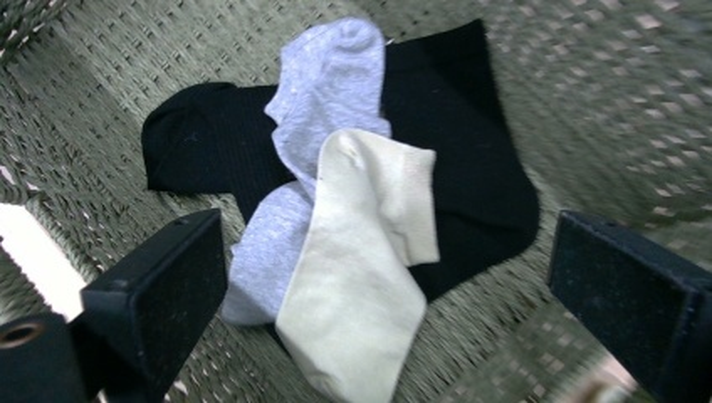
> how far away is the grey sock at column 324, row 83 from the socks at column 387, row 277
Tell me briefly.
Around 121 millimetres, point to point.
> Check whether the distance from the camera to the grey sock at column 324, row 83 is below 100 millimetres. Reply YES or NO.
NO
> How far into the scene is the black sock at column 469, row 158, counting from the camera? Tell me briefly.
The black sock at column 469, row 158 sits about 222 millimetres away.
